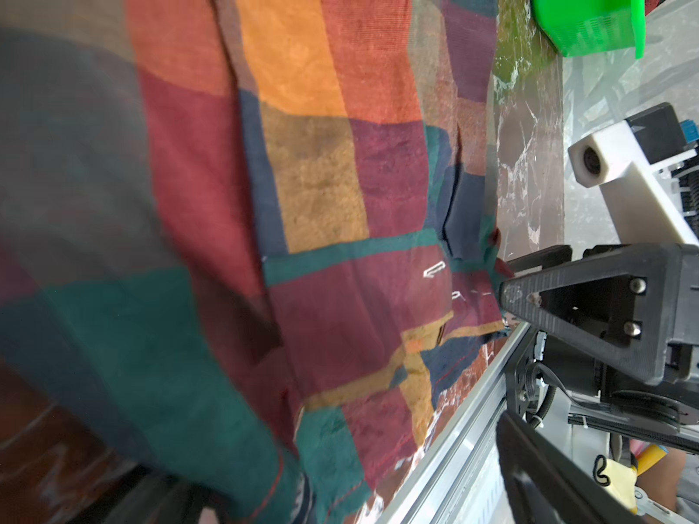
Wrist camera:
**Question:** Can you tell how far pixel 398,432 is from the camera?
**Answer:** 141 mm

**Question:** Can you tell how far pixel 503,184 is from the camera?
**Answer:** 296 mm

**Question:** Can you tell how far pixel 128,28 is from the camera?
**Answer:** 64 mm

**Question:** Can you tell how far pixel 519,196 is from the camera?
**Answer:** 337 mm

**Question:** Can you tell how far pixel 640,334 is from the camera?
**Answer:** 152 mm

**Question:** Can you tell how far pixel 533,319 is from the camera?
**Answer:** 170 mm

